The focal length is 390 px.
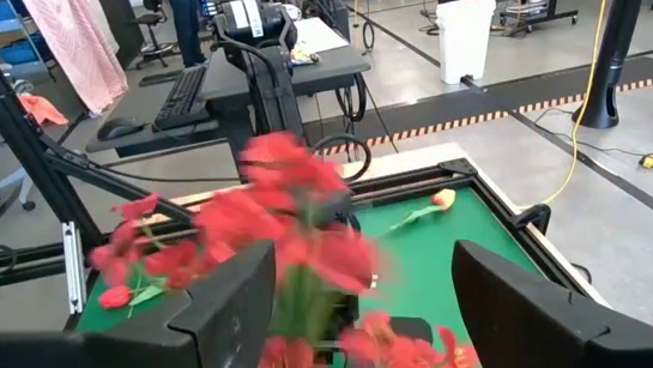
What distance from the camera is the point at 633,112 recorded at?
111.10 inches

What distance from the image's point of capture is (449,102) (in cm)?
338.8

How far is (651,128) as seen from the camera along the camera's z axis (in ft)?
8.548

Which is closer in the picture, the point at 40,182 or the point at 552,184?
the point at 40,182

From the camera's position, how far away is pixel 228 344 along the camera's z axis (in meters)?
0.072

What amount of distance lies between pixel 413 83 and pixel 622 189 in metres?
2.139

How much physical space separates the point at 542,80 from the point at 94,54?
4292 millimetres

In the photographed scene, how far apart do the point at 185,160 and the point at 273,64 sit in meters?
2.469

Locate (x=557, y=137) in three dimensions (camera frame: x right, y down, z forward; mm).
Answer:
(1604, -323, 2685)

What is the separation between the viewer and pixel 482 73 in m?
3.684

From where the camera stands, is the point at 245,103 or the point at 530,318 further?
the point at 245,103

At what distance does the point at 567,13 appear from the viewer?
16.157 feet

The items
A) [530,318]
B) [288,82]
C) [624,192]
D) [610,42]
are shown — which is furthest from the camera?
[610,42]

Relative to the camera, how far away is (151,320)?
63 mm

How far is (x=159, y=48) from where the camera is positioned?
5.239m

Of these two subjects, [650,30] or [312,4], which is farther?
[650,30]

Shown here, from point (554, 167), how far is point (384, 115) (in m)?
1.408

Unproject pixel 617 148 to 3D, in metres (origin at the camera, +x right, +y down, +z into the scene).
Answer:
(1.871, -0.231, 2.475)

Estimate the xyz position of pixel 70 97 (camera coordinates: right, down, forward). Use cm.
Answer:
(-255.7, -85.9, 389.1)

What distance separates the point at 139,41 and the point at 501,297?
237.99 inches

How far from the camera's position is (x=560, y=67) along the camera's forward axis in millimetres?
3682

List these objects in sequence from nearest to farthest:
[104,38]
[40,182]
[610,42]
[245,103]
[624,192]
[40,182] → [245,103] → [624,192] → [610,42] → [104,38]

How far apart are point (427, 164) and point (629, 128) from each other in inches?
102.23
